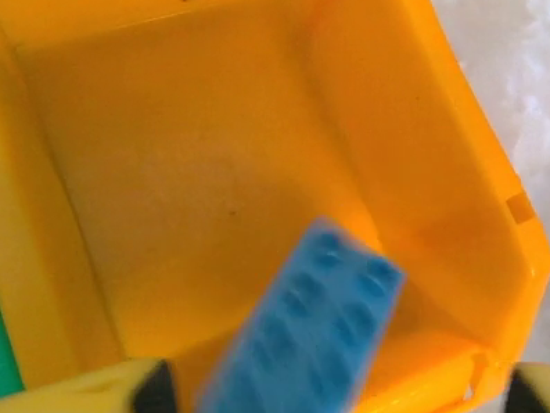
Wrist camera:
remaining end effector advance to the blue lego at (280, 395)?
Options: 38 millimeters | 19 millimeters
19 millimeters
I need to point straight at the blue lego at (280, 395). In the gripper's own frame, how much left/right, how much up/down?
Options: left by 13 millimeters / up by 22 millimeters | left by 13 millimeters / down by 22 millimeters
left by 13 millimeters / down by 22 millimeters
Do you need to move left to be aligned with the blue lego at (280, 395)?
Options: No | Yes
Yes
